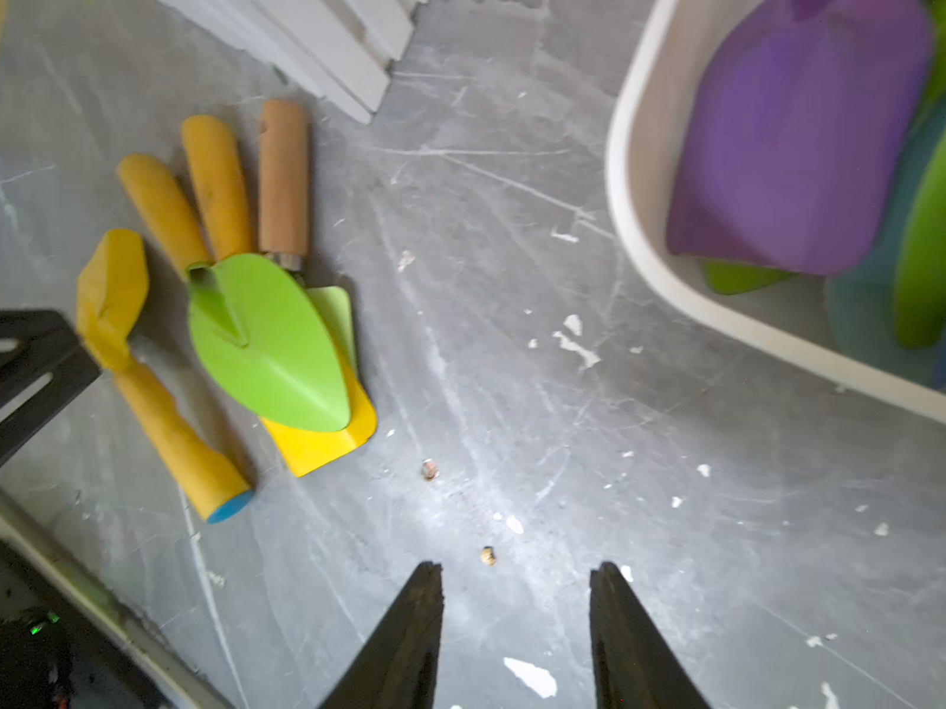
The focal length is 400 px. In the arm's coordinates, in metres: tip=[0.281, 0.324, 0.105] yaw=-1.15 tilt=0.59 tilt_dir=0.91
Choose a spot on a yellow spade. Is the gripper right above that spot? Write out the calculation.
Yellow spade: at (112, 279)
Spot straight below the gripper: (572, 482)
Gap right in the image ≈ -0.281 m
Gap up in the image ≈ 0.102 m
Image right, in the arm's axes = (cos(yaw), sin(yaw)) = (cos(-1.15), sin(-1.15)) = (0.408, -0.913)
Image up, in the arm's axes = (-sin(yaw), cos(yaw)) = (0.913, 0.408)
Move = gap right × image right + gap up × image up = -0.281 × (0.408, -0.913) + 0.102 × (0.913, 0.408) = (-0.022, 0.298) m
New position = tip + move = (0.281, 0.324) + (-0.022, 0.298) = (0.259, 0.622) m
Length of the move = √((-0.022)² + 0.298²) = 0.299 m
Lined up (within 0.02 m)? 0.299 ≥ 0.02, so no
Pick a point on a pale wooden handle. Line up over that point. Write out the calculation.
Pale wooden handle: at (285, 183)
Spot straight below the gripper: (572, 482)
Gap right in the image ≈ -0.149 m
Gap up in the image ≈ 0.142 m
Image right, in the arm's axes = (cos(yaw), sin(yaw)) = (cos(-1.15), sin(-1.15)) = (0.408, -0.913)
Image up, in the arm's axes = (-sin(yaw), cos(yaw)) = (0.913, 0.408)
Move = gap right × image right + gap up × image up = -0.149 × (0.408, -0.913) + 0.142 × (0.913, 0.408) = (0.069, 0.194) m
New position = tip + move = (0.281, 0.324) + (0.069, 0.194) = (0.350, 0.518) m
Length of the move = √(0.069² + 0.194²) = 0.206 m
Lined up before moving (within 0.02 m)? 0.206 ≥ 0.02, so no
